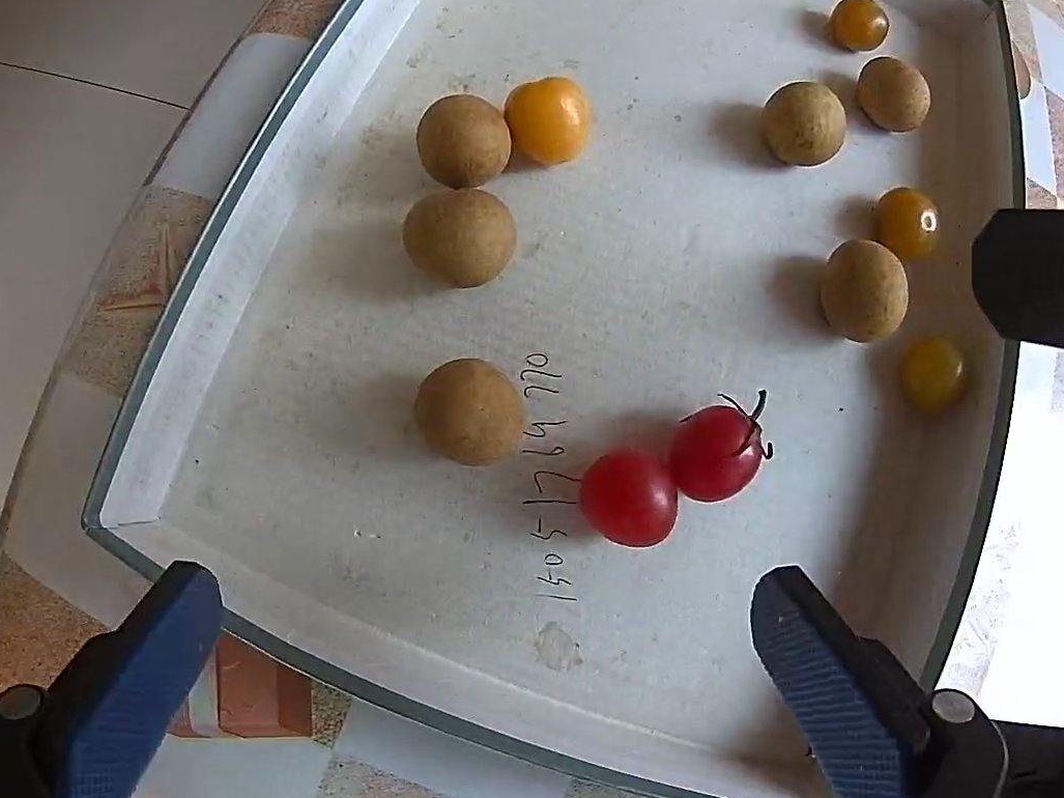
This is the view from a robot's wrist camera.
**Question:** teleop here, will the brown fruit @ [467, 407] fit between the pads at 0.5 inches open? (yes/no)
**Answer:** no

